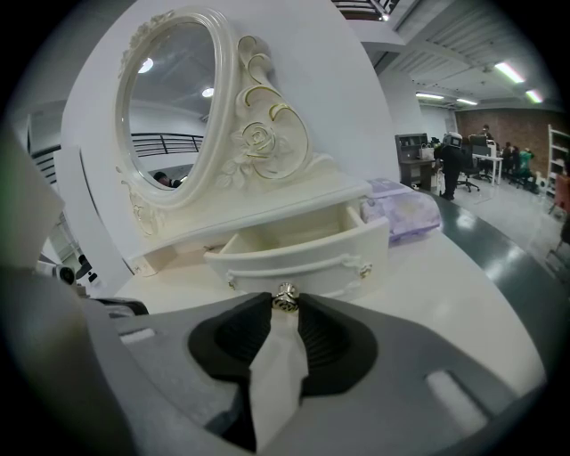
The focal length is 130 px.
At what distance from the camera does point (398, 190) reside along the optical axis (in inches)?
5.86

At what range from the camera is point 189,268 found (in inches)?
11.50

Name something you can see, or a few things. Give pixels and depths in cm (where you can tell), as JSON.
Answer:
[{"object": "counter", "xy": [445, 295]}, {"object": "mirror", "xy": [169, 116]}, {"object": "drawer", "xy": [307, 254], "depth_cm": 10.3}]

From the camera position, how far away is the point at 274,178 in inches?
9.81

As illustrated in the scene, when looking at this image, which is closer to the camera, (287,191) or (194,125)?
(287,191)

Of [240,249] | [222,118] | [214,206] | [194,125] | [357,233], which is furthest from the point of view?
[194,125]

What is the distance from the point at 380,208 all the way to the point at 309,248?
0.374ft

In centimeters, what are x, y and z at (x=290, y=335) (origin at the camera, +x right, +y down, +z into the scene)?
(0.5, 10.6, 11.3)

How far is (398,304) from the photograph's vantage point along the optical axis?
0.314 feet

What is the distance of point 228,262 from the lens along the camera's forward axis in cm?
11.9

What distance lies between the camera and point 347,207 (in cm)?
13.9

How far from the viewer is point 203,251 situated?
34.8 centimetres

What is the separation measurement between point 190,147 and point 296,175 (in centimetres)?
686.3

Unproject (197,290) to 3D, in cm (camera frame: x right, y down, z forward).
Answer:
(-16.4, 11.5, 21.0)

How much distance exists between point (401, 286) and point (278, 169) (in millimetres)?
256

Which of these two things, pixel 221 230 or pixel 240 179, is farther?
pixel 240 179

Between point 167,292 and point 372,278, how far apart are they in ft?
1.243

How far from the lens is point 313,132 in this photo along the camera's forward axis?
0.215 metres
